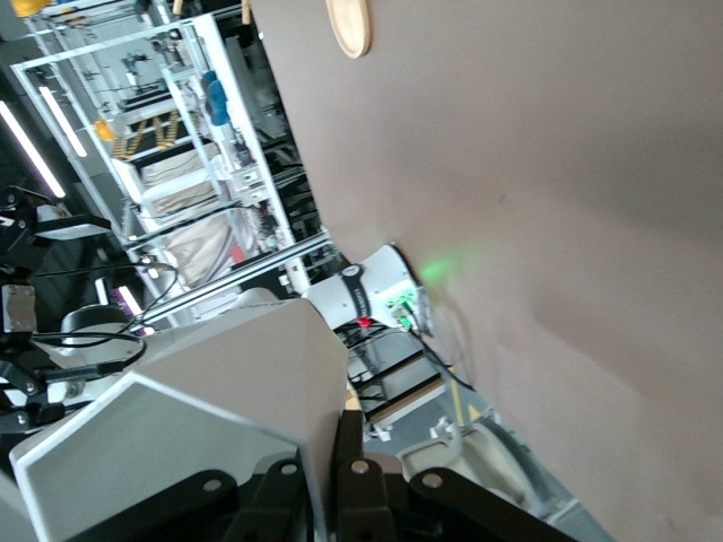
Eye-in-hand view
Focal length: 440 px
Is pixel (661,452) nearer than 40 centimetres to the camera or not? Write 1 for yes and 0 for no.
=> 0
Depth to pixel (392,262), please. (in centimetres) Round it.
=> 103 centimetres
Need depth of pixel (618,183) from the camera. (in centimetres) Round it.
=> 40 centimetres
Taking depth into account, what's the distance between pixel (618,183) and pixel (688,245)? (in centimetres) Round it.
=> 8 centimetres
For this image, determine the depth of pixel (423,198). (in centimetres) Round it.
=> 81 centimetres
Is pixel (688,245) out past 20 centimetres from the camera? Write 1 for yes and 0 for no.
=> 1
